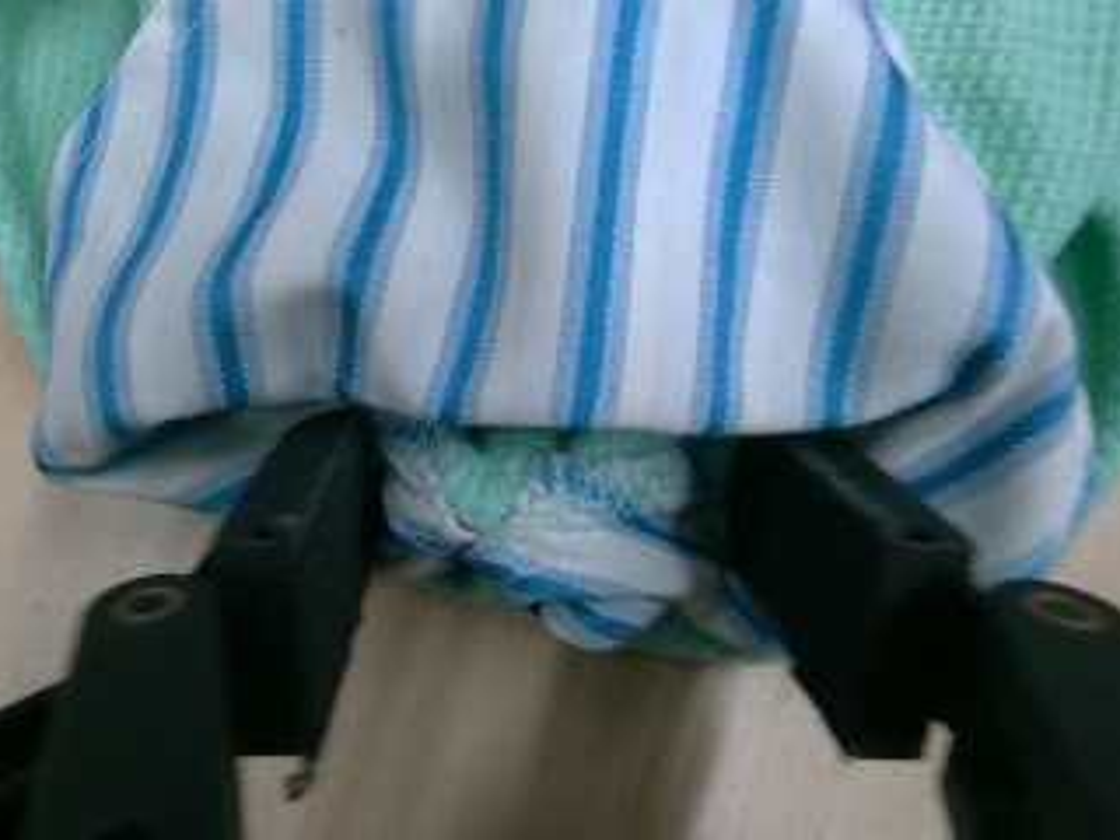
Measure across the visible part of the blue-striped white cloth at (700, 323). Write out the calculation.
Physical size ~ 10.8 cm
Edge pixels: (54, 323), (1069, 323)
Apparent size = 1069 - 54 = 1015 px
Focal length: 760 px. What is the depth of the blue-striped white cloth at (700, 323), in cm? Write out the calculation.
Distance from the camera = focal length * physical size / apparent size = 760 * 10.8 / 1015 = 8.1 cm
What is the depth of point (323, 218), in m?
0.080
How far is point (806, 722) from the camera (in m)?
0.109
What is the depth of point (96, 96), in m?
0.093
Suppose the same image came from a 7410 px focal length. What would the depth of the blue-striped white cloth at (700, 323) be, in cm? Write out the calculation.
Distance from the camera = focal length * physical size / apparent size = 7410 * 10.8 / 1015 = 78.8 cm
